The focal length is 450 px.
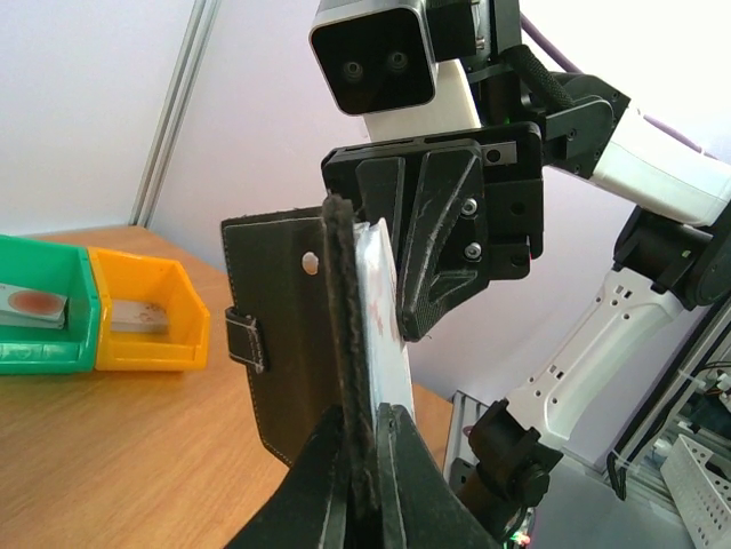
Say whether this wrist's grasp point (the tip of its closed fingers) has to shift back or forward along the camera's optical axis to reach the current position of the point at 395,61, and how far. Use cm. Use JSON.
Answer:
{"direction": "forward", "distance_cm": 6.9}

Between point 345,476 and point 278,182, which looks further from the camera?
point 278,182

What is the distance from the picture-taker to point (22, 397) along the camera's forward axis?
1.384ft

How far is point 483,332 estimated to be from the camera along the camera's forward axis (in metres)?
0.790

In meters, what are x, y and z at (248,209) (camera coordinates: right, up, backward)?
(-0.217, 0.118, -0.857)

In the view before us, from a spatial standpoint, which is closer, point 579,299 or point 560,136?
point 560,136

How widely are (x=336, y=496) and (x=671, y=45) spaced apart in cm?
81.1

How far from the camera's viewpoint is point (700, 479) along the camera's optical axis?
728 mm

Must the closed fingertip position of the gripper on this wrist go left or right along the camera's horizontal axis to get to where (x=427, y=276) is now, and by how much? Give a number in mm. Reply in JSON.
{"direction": "right", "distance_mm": 21}

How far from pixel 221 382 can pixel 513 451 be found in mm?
355

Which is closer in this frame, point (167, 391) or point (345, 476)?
point (345, 476)

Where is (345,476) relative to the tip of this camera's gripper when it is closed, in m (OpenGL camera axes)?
(-0.003, 0.002, 0.025)

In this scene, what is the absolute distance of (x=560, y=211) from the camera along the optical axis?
0.722 meters

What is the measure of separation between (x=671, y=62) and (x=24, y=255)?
2.949 ft

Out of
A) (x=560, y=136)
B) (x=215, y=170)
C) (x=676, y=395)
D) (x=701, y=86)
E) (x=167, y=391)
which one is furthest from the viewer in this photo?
(x=215, y=170)

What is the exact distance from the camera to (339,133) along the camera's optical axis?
2.580 ft

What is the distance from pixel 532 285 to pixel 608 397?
0.226 m

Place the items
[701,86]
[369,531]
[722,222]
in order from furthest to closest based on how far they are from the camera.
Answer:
[701,86]
[722,222]
[369,531]

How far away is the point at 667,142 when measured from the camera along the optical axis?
1.072ft

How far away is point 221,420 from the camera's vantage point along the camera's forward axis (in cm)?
50.7

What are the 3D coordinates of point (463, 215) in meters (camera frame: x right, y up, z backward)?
(0.041, 0.022, -0.180)

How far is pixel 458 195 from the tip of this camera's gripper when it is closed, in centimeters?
9.9

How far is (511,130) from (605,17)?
63.2 centimetres

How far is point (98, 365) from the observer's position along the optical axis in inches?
18.66

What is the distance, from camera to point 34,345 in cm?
42.9

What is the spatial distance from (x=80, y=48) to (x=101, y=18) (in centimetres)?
5.3

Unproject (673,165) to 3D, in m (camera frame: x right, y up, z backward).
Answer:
(0.236, 0.080, -0.336)
